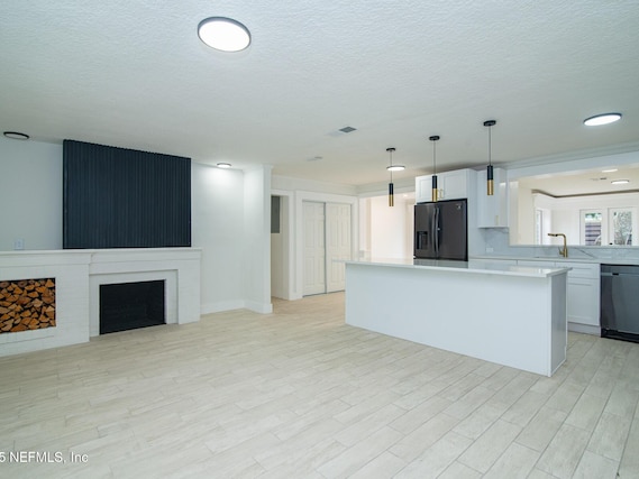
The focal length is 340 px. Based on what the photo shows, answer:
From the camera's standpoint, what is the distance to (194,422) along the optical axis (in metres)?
2.28

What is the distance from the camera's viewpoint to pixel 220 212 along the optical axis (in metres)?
5.80

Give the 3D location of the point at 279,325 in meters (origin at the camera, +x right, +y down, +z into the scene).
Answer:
(-0.57, 1.23, 4.78)

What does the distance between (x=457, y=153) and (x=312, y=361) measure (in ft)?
11.6

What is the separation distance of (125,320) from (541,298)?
16.9ft

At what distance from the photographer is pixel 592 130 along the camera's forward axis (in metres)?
3.77

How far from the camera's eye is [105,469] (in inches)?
71.4

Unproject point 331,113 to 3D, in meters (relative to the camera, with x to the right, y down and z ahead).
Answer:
(0.12, -1.23, 3.28)

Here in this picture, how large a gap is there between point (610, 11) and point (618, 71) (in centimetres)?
88

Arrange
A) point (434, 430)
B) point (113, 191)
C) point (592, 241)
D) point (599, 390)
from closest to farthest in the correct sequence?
point (434, 430) → point (599, 390) → point (113, 191) → point (592, 241)

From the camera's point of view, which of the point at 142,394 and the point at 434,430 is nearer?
the point at 434,430

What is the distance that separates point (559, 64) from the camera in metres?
2.30

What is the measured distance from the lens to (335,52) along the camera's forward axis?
7.10 feet

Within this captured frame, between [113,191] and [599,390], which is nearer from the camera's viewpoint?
[599,390]

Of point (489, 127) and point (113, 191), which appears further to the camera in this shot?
point (113, 191)

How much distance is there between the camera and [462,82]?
8.48 ft

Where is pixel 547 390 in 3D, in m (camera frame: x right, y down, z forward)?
(1.85, 1.23, 2.69)

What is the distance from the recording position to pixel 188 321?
5.04 m

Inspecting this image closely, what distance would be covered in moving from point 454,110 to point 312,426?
2957mm

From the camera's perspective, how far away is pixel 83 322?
13.6 ft

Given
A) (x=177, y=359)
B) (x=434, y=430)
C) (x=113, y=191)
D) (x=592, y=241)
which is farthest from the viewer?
(x=592, y=241)

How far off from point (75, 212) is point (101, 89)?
2.22 metres

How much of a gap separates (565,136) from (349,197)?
450cm
